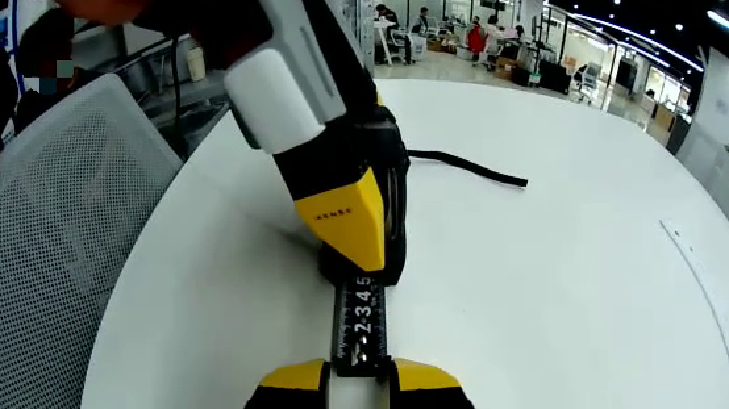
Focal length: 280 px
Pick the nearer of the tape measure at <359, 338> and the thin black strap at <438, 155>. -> The tape measure.
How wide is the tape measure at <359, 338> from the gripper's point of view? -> Roughly 2.5 cm.
